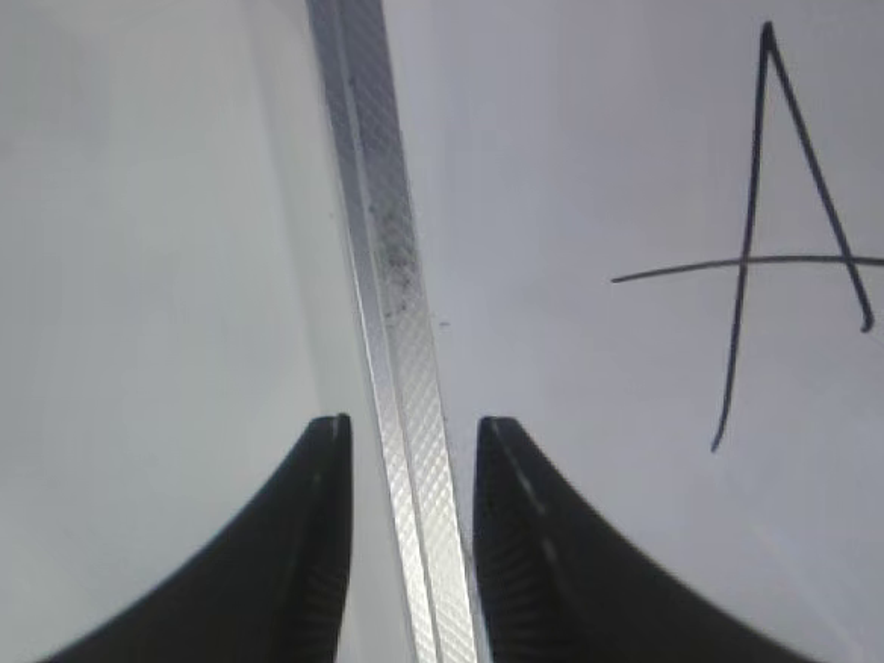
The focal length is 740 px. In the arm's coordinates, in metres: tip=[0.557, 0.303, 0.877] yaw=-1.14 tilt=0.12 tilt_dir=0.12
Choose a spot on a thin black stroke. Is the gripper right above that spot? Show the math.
Thin black stroke: at (768, 38)
Spot straight below the gripper: (399, 321)
Offset right in the picture ≈ 0.088 m
Offset up in the picture ≈ 0.075 m
Picture right, in the arm's axes = (cos(yaw), sin(yaw)) = (cos(-1.14), sin(-1.14)) = (0.418, -0.909)
Picture up, in the arm's axes = (-sin(yaw), cos(yaw)) = (0.909, 0.418)
Move = offset right * picture right + offset up * picture up = 0.088 * (0.418, -0.909) + 0.075 * (0.909, 0.418) = (0.105, -0.049) m
New position = tip + move = (0.557, 0.303) + (0.105, -0.049) = (0.662, 0.254) m
Length of the move = sqrt(0.105^2 + (-0.049)^2) = 0.116 m
Lined up (within 0.02 m)? 0.116 >= 0.02, so no
